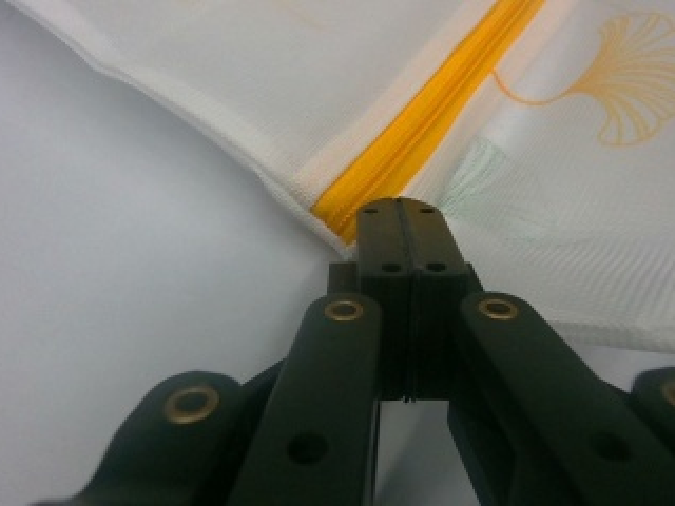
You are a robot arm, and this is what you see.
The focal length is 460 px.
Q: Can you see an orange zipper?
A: Yes.
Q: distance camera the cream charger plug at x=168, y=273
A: Not in the image.
